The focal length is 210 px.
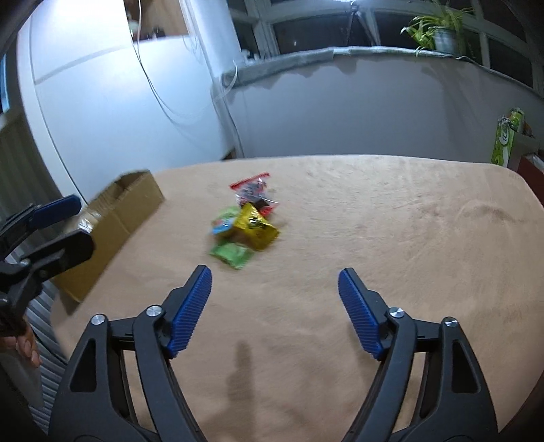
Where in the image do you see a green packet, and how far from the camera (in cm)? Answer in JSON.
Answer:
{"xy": [231, 255], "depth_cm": 20.6}

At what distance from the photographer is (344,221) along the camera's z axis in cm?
21.0

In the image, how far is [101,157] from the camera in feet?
1.154

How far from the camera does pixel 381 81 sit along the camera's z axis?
0.499 m

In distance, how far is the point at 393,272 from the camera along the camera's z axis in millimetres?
150

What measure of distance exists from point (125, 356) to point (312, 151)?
78.6 centimetres

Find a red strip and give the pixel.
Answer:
(239, 183)

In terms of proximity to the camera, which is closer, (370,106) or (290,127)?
(370,106)

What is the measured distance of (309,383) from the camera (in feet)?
0.337

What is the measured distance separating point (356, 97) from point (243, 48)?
70.5 centimetres

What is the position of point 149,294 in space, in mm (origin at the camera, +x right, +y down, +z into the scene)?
(-135, 87, 189)

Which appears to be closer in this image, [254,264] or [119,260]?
[254,264]

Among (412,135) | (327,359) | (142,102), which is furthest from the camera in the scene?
(412,135)

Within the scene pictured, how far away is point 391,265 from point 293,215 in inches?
4.72

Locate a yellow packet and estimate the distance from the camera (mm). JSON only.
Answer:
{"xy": [256, 226], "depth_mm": 208}

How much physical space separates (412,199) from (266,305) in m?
0.197

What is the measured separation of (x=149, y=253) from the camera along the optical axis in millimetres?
244

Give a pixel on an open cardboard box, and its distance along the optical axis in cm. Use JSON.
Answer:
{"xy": [128, 203], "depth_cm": 27.8}

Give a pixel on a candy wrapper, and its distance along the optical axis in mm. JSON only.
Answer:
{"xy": [222, 221], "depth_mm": 230}

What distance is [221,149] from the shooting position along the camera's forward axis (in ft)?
2.585

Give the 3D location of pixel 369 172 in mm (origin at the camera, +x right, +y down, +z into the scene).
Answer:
(133, -60, 266)

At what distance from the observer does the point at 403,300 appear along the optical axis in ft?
0.423
